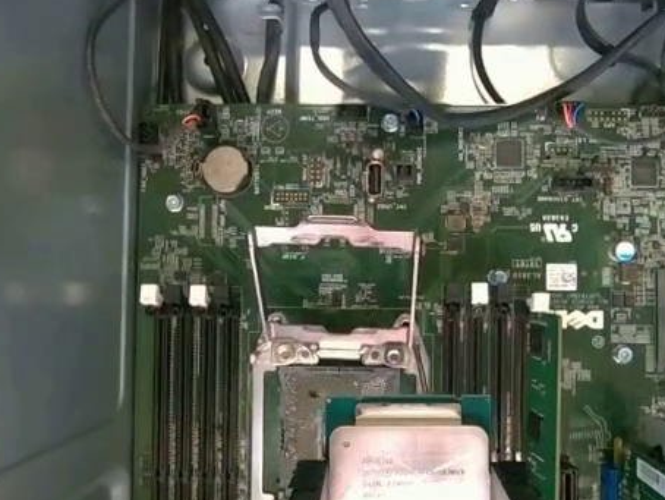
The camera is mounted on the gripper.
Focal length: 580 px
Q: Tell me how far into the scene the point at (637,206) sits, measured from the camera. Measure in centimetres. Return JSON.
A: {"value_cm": 24.0}
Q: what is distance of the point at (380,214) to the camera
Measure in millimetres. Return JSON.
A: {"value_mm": 252}
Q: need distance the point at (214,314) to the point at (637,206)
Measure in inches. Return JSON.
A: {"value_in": 7.4}
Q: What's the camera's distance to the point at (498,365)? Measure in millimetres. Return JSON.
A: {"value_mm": 239}
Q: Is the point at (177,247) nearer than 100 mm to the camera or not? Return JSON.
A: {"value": false}
